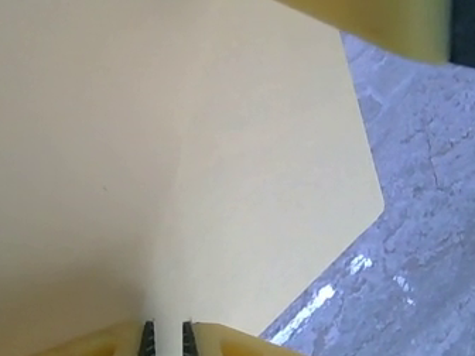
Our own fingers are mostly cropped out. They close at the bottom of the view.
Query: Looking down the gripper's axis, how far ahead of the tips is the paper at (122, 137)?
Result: 0.5 inches
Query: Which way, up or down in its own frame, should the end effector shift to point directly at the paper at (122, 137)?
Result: Up
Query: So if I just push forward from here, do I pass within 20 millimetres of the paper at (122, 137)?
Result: No
